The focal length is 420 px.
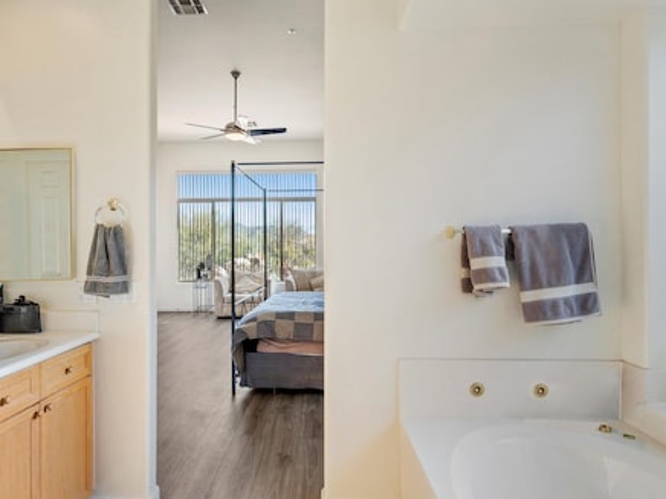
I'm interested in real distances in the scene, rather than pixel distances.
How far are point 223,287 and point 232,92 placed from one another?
3.22 metres

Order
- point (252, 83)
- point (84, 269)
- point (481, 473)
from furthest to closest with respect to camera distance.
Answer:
point (252, 83) > point (84, 269) > point (481, 473)

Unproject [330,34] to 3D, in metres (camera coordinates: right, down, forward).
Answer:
(-0.02, -1.02, 2.06)

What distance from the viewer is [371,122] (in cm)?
204

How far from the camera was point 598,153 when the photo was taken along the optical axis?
2049 mm

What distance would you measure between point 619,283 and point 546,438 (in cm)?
81

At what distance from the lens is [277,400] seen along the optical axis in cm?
350

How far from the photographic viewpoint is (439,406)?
78.1 inches

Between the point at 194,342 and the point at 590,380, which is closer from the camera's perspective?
the point at 590,380

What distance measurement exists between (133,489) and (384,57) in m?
2.40

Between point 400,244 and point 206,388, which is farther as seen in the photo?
point 206,388

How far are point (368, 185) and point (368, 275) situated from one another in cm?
43

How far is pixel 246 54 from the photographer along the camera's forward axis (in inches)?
170

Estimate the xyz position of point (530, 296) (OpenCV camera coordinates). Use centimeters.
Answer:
(86, 21, 190)

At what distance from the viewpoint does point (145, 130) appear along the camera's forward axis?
6.63 feet

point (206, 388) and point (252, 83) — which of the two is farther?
point (252, 83)

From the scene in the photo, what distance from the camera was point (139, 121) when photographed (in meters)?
2.02

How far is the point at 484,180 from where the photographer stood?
2.04 m

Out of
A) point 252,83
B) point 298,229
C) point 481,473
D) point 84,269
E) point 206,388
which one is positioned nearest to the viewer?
point 481,473

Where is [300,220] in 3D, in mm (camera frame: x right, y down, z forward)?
(-632, -522, 7757)

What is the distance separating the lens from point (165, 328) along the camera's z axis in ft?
20.9

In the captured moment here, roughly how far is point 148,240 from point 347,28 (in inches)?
55.0

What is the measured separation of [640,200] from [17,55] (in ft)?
9.80
